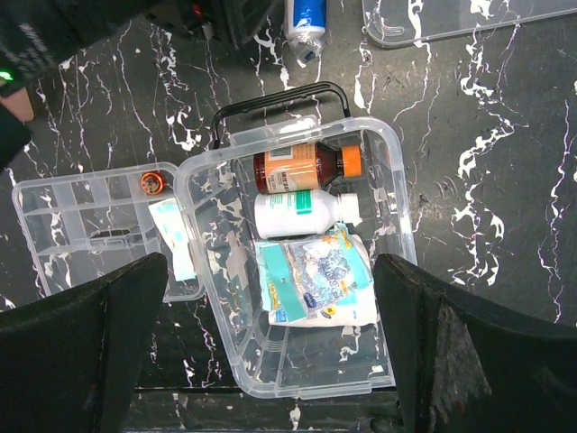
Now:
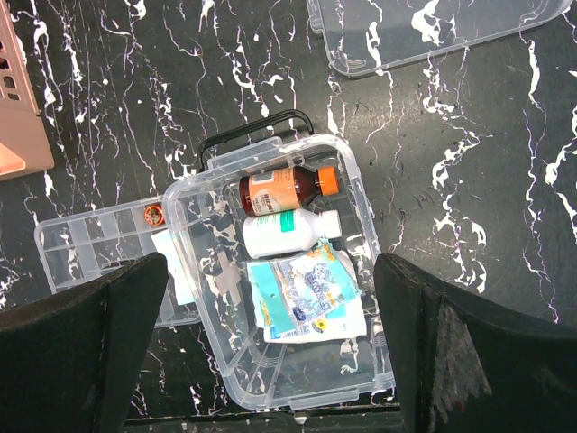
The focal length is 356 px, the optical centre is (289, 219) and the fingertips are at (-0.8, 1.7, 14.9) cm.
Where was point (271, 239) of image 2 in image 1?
[285, 220]
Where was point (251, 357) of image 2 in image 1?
[254, 340]
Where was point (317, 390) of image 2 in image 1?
[328, 381]
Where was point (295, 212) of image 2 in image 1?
[312, 192]
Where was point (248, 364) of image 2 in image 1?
[252, 348]
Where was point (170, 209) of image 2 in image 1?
[182, 187]
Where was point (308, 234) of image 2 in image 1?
[325, 218]
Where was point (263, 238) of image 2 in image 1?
[276, 218]
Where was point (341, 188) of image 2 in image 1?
[362, 169]
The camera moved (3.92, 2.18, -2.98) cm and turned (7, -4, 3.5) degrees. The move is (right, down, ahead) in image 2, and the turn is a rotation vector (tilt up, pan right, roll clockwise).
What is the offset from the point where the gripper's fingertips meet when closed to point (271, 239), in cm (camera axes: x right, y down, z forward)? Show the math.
Same point in image 1: (285, 220)
Lens distortion: small
Corrected for the turn = (285, 220) rotated by (-7, 4, -3.5) degrees = (311, 263)
Parallax in x = 311 - 271 = 40 px
Pixels from centre = 311 - 289 = 22 px
Depth = (focal length * move right - pixels from centre * move ahead) / parallax = (356 * 3.92 - 22 * (-2.98)) / 40 = (1395.52 - (-65.56)) / 40 = 1461.08 / 40 = 36.5 cm
Right of the camera = (x - centre x) * depth / focal length = (271 - 289) * 36.5 / 356 = -1.8 cm
Down from the camera = (y - centre y) * depth / focal length = (239 - 219) * 36.5 / 356 = 2.1 cm
Offset = (right, down, depth) - fingertips = (-1.8, 2.1, 36.5) - (-0.8, 1.7, 14.9) = (-1.0, 0.4, 21.6) cm
Would the fingertips close on that exact spot? no
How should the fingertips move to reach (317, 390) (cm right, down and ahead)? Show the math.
Same point in image 1: (328, 381)
Lens distortion: small
Corrected for the turn = (328, 381) rotated by (-7, 4, -3.5) degrees = (369, 435)
Parallax in x = 369 - 317 = 52 px
Pixels from centre = 369 - 289 = 80 px
Depth = (focal length * move right - pixels from centre * move ahead) / parallax = (356 * 3.92 - 80 * (-2.98)) / 52 = (1395.52 - (-238.4)) / 52 = 1633.92 / 52 = 31.4 cm
Right of the camera = (x - centre x) * depth / focal length = (317 - 289) * 31.4 / 356 = 2.5 cm
Down from the camera = (y - centre y) * depth / focal length = (390 - 219) * 31.4 / 356 = 15.1 cm
Offset = (right, down, depth) - fingertips = (2.5, 15.1, 31.4) - (-0.8, 1.7, 14.9) = (3.3, 13.4, 16.5) cm
Would the fingertips close on that exact spot? no
